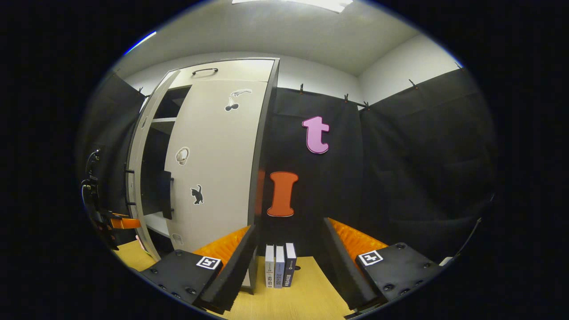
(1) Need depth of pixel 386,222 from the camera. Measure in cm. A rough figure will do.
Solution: approximately 65 centimeters
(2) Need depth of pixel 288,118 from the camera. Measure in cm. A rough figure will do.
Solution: approximately 93 centimeters
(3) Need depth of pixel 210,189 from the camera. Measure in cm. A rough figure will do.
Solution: approximately 32 centimeters
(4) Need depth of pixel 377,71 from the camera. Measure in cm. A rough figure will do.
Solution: approximately 129 centimeters
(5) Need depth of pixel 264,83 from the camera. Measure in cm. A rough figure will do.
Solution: approximately 38 centimeters
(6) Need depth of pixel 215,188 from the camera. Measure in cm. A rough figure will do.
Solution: approximately 32 centimeters
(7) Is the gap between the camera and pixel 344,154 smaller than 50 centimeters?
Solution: nope
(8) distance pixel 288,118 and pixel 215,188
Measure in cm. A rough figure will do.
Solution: approximately 76 centimeters
